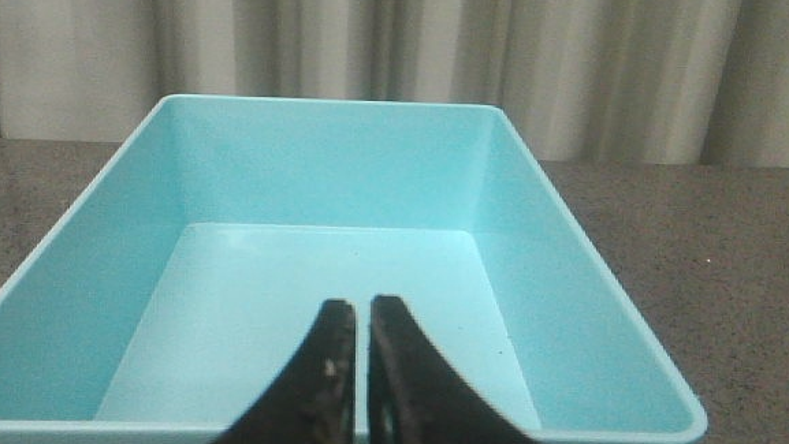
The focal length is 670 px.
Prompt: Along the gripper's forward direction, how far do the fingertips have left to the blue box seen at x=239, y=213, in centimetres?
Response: 35.5

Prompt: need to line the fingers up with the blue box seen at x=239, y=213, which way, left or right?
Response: left

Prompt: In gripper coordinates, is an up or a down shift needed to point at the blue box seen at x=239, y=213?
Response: down

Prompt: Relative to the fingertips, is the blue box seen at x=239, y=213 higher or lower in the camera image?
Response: higher

